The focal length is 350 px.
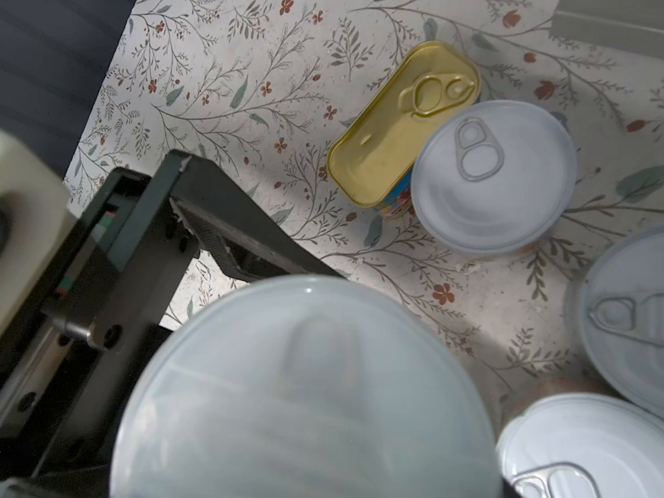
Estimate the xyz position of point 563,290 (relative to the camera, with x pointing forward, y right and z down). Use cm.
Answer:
(21.5, 13.6, 2.3)

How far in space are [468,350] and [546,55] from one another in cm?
18.6

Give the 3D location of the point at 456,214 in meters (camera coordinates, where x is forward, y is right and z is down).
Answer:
(0.191, 0.065, -0.017)

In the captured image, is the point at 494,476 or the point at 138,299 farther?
the point at 138,299

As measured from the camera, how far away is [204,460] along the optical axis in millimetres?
62

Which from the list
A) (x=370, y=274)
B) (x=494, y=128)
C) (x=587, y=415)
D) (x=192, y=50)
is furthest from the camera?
(x=192, y=50)

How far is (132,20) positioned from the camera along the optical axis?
0.478m

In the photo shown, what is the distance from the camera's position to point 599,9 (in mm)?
204

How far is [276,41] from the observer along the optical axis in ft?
1.144

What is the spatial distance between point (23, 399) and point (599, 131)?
29.8 cm

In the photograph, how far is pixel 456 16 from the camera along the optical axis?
0.269 meters

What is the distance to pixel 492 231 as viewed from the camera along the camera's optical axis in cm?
18.2

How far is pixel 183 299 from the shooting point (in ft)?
1.177

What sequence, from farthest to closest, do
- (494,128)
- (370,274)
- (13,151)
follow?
(370,274), (494,128), (13,151)

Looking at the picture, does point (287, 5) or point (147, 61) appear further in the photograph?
point (147, 61)

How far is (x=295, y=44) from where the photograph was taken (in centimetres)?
33.7

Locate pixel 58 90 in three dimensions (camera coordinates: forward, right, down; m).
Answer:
(0.507, -0.417, -0.226)

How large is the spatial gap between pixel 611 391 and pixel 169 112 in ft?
1.517

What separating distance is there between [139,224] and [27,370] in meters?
0.052

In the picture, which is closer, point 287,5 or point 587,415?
point 587,415

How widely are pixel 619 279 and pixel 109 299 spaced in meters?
0.199

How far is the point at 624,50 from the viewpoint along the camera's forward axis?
21.9cm

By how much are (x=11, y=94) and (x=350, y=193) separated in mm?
550
